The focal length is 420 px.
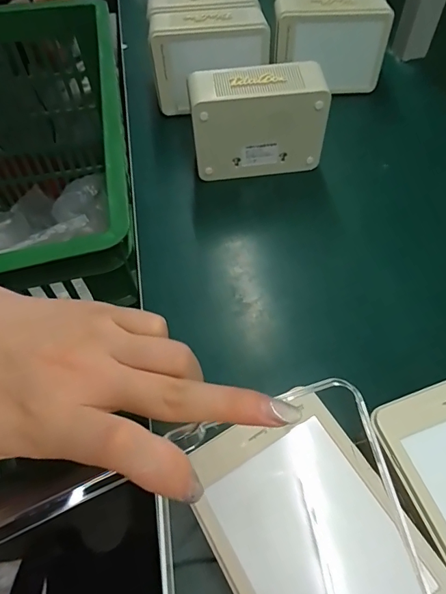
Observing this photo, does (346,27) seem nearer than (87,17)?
Yes

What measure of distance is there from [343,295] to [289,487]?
409 millimetres

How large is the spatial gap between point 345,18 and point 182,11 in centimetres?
19.0

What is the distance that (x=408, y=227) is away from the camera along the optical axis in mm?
580

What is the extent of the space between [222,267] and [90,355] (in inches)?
14.76

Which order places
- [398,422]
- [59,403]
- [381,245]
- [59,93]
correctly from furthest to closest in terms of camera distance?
[59,93] → [381,245] → [398,422] → [59,403]

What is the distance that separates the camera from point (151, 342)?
19.8 cm

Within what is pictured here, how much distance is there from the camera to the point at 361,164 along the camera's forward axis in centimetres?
53.5

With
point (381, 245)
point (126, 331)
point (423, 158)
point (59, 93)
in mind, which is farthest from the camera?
point (59, 93)

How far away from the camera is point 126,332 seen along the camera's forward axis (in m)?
0.201

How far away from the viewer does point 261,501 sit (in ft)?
0.851

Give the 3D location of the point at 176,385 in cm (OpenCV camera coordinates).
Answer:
(-2.0, 3.8, 18.5)

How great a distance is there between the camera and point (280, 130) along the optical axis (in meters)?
0.426

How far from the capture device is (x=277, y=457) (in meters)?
0.271

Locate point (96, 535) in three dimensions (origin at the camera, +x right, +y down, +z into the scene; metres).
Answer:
(-0.129, 0.244, 0.449)

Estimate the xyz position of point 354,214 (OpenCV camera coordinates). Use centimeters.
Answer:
(18.3, -11.4, 57.6)

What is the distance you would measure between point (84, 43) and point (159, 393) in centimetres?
70.3

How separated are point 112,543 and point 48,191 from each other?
24.31 inches

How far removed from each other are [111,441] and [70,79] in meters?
0.776

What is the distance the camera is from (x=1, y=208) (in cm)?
82.0

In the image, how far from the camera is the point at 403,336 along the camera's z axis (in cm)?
62.0

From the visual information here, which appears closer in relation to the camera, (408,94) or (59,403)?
(59,403)

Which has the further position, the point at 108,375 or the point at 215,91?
the point at 215,91
